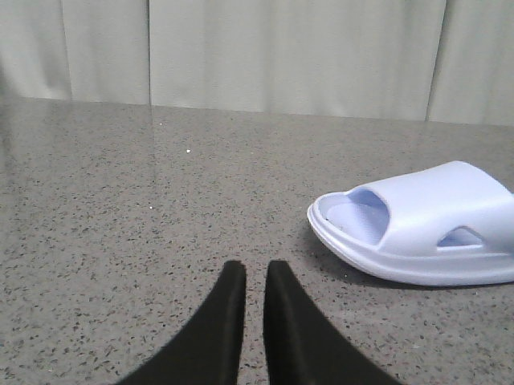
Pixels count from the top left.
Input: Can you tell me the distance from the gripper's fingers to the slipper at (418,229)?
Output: 166 millimetres.
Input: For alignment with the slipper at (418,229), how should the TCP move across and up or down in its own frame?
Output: 102 millimetres to the right / 47 millimetres down.
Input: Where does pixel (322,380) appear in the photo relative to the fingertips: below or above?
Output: Below.
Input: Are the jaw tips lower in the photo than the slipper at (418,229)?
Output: Yes.
